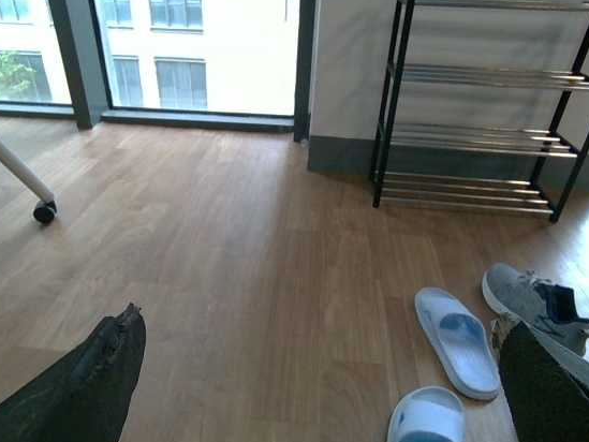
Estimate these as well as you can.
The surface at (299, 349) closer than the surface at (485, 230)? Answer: Yes
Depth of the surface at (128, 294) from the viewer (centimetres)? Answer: 84.2
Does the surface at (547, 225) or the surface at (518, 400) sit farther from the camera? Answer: surface at (547, 225)
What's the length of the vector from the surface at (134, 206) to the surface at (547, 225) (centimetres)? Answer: 109.5
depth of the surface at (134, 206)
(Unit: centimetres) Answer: 116.1
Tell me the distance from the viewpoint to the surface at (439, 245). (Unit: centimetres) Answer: 103.6
